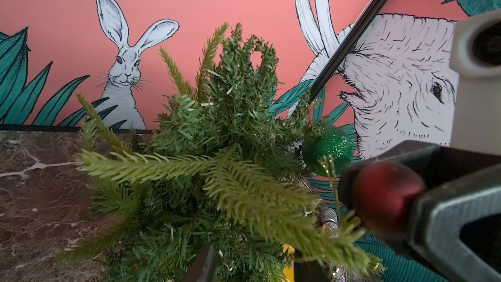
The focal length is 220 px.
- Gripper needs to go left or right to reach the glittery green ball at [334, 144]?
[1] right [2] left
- [1]
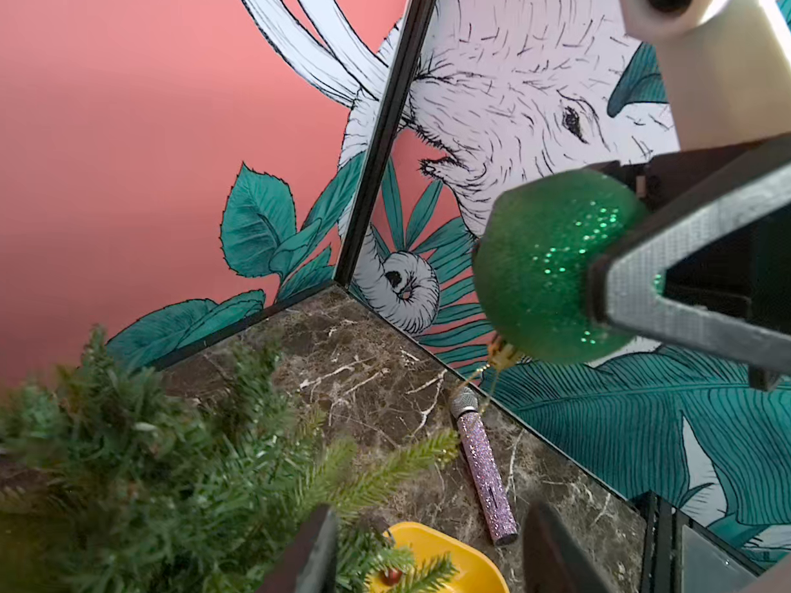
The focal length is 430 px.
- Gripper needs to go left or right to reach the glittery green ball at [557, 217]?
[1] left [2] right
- [2]
